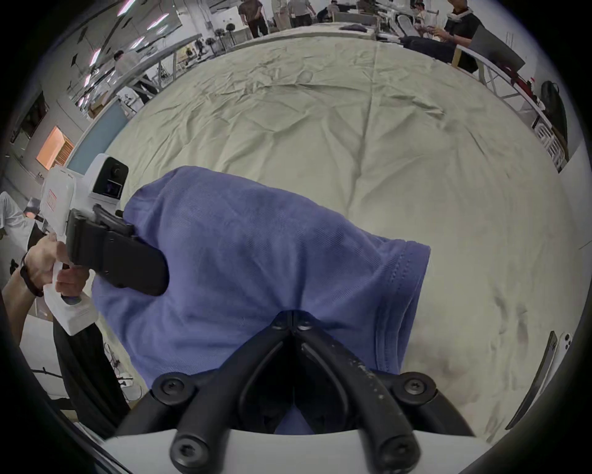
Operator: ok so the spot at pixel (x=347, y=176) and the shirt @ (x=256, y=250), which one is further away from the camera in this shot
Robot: the spot at pixel (x=347, y=176)
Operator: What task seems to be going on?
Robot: Someone seems to be handling or folding a garment on a table with hand-held grippers.
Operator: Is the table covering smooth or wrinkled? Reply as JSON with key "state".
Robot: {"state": "wrinkled"}
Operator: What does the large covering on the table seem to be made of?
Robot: It seems to be made of wrinkled fabric.
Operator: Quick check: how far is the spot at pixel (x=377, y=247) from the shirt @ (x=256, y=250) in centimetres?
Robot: approximately 7.3 centimeters
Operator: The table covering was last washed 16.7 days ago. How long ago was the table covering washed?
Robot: It was last washed 16.7 days ago.
